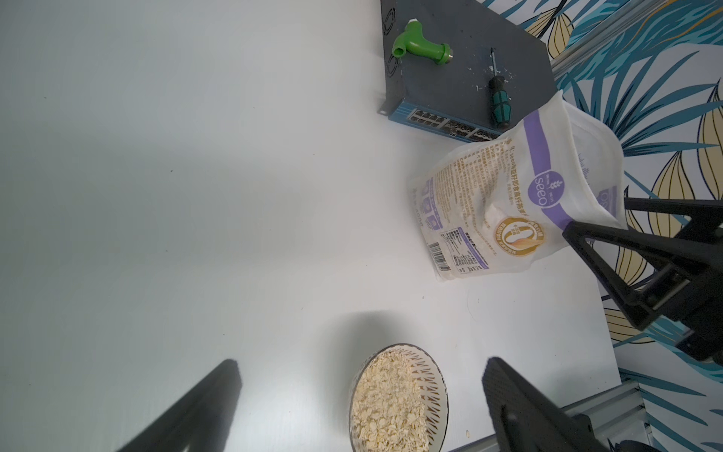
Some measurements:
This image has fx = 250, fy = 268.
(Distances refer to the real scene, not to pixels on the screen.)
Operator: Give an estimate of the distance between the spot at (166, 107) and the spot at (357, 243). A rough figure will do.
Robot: About 26 centimeters.
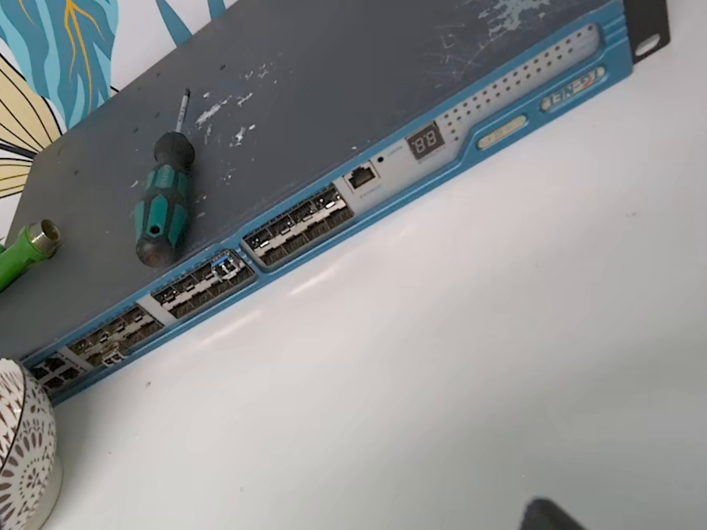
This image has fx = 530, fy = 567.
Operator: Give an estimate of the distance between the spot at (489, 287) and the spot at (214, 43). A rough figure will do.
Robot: About 33 centimeters.
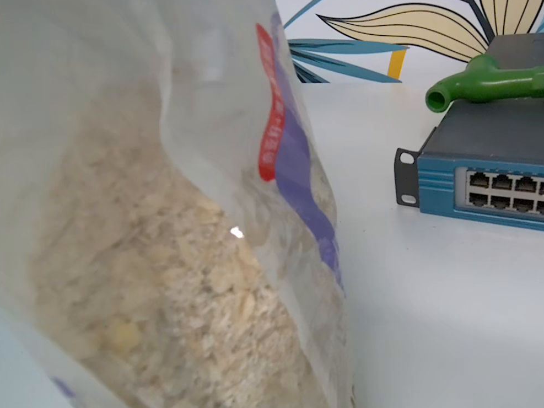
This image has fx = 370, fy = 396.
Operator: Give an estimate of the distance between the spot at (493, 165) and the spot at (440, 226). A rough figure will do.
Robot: About 5 centimeters.
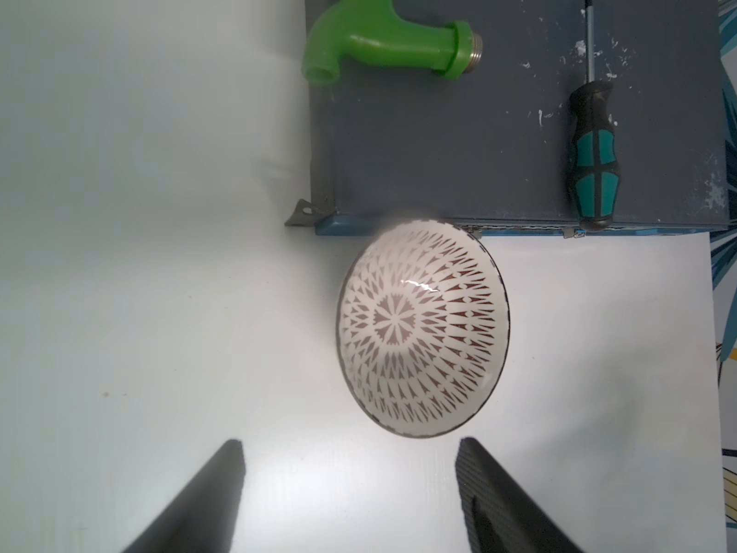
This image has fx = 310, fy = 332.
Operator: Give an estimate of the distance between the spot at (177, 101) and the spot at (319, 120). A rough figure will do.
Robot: About 8 centimeters.
